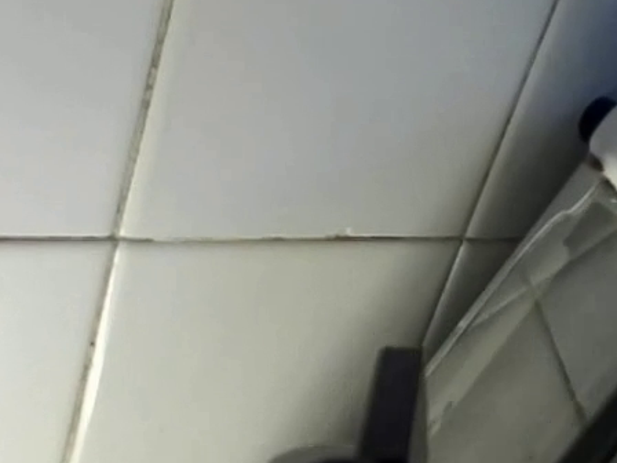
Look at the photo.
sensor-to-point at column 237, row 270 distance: 28.0 cm
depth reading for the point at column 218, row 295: 28.1 cm
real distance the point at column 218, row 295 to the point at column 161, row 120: 5.7 cm
